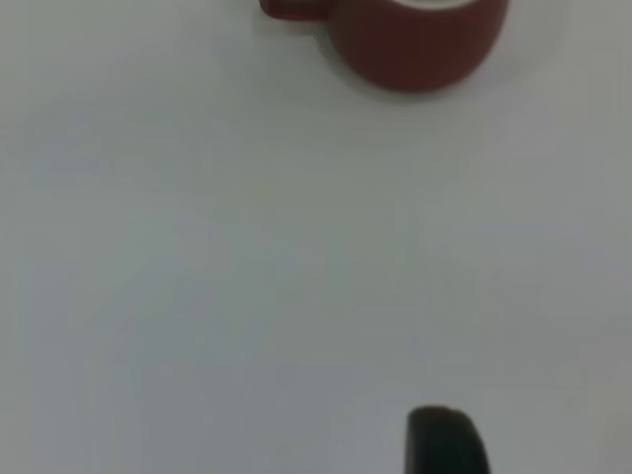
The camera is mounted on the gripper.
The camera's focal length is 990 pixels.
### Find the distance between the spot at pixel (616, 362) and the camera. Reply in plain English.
Approximately 44.9 cm.

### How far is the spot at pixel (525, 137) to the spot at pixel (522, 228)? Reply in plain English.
Straight line: 4.6 cm.

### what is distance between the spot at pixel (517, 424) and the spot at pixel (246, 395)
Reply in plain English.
Estimated: 11.9 cm.

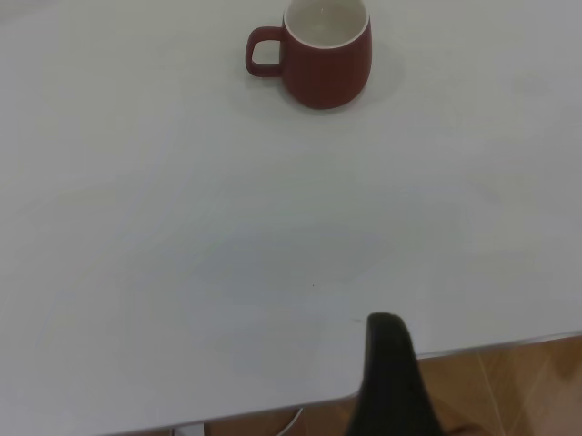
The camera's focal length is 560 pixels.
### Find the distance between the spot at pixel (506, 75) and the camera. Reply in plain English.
Approximately 50.0 cm.

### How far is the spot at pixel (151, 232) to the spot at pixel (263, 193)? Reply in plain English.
Straight line: 9.5 cm.

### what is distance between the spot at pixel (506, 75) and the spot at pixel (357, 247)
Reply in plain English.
Estimated: 21.4 cm.

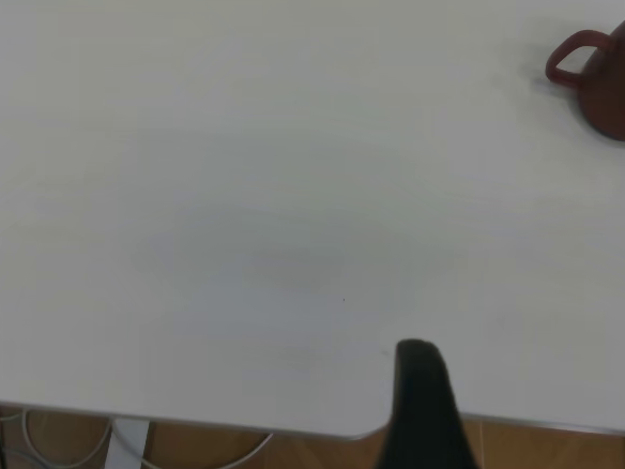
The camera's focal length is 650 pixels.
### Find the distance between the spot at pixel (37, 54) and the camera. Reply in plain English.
Approximately 48.3 cm.

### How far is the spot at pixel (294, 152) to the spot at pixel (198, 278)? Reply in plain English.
Straight line: 11.5 cm.

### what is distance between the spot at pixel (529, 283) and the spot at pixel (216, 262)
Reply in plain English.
Estimated: 21.2 cm.

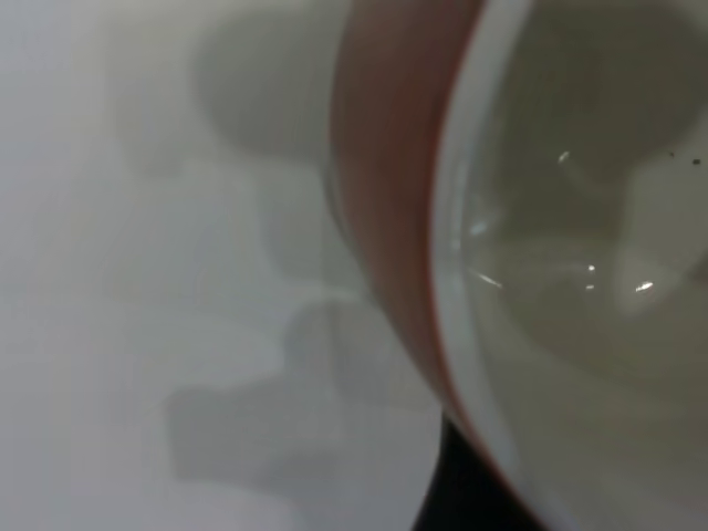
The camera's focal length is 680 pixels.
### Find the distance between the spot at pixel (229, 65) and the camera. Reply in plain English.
Approximately 9.3 cm.

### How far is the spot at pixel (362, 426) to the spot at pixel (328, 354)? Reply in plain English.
Straight line: 1.4 cm.

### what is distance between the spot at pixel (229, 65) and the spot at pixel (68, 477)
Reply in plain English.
Estimated: 6.9 cm.

